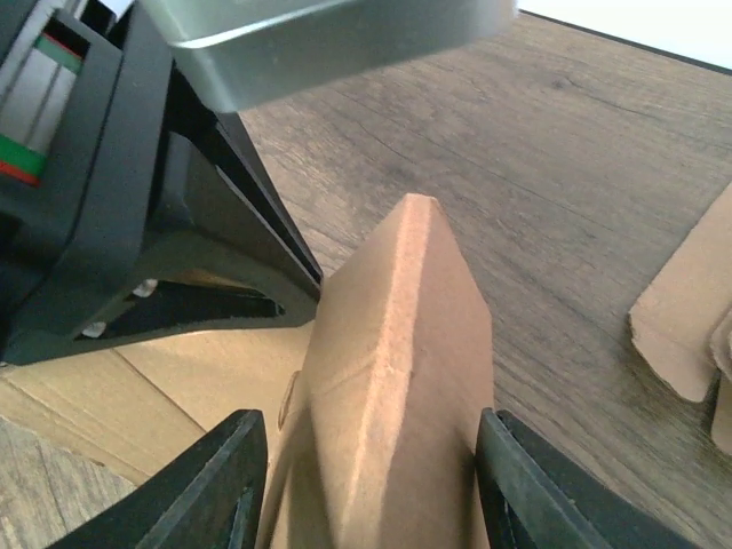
Please tell me whether the creased ridge located at (400, 320) or point (673, 270) is farther from the camera. Point (673, 270).
Please tell me the depth of point (514, 109) as seen from the camera. I need it in centimetres. Roughly is fine. 45 centimeters.
Report the depth value at point (723, 359). I need it in centimetres. Roughly is fine. 27 centimeters.
Estimate depth: point (440, 114). I need it in centimetres. Roughly is fine. 46 centimeters.
